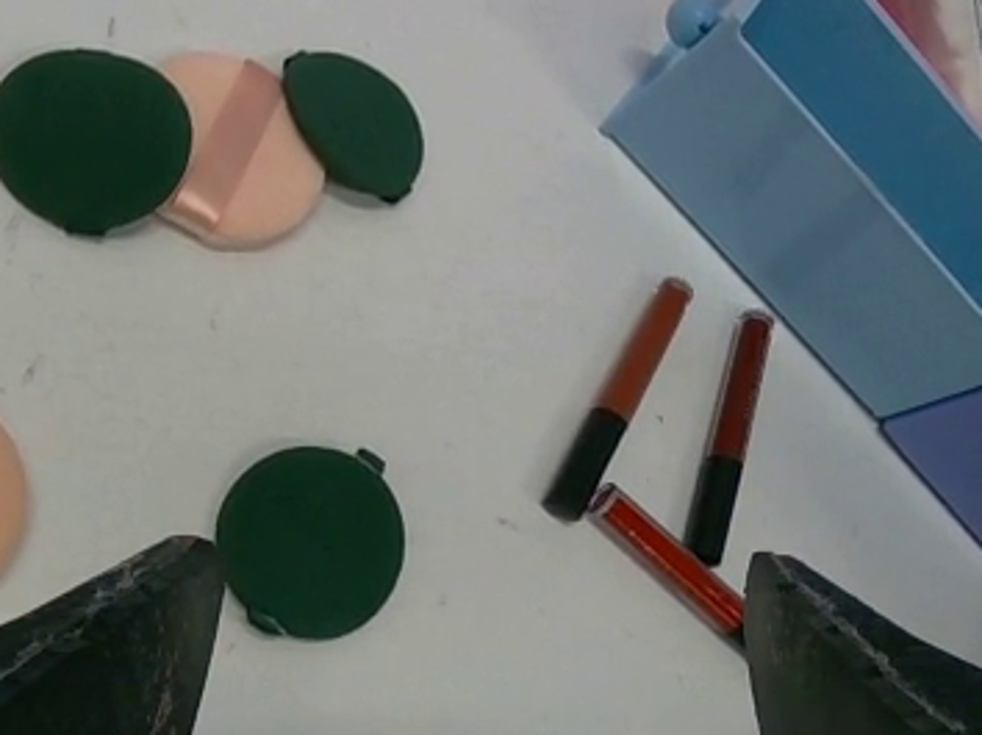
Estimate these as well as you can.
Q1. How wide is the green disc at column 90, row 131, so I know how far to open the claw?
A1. 5.1 centimeters.

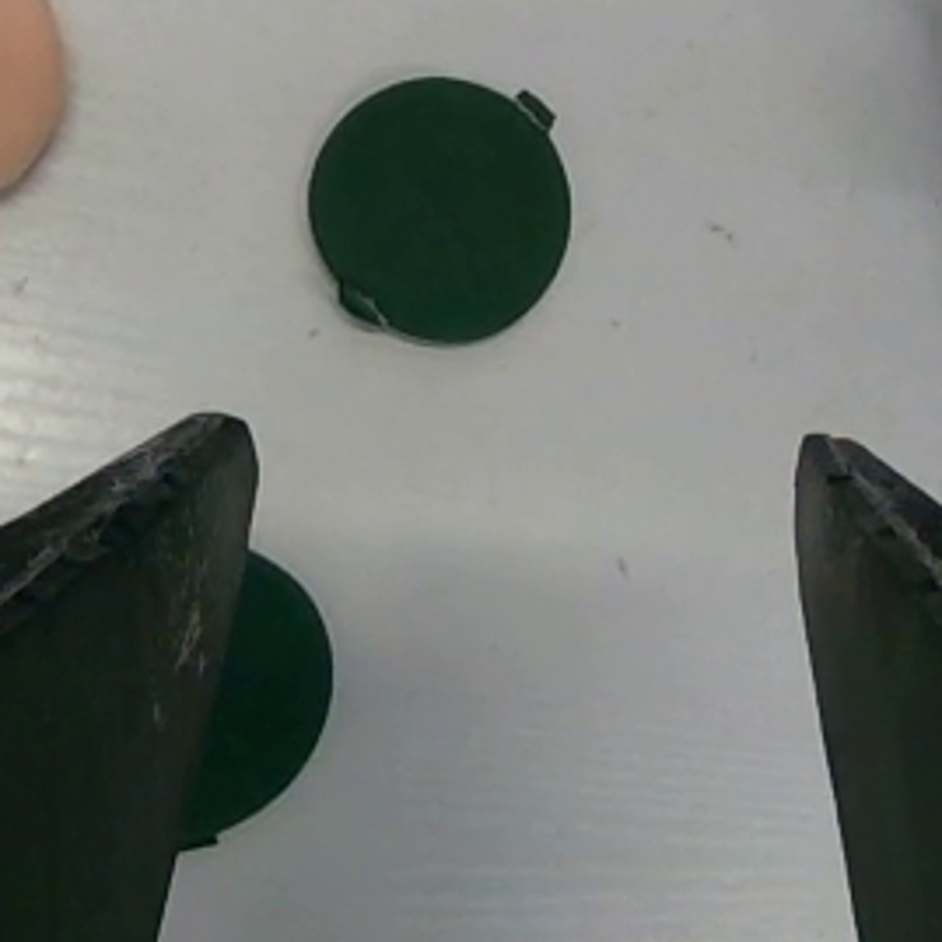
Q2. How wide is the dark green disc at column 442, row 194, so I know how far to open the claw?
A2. 5.3 centimeters.

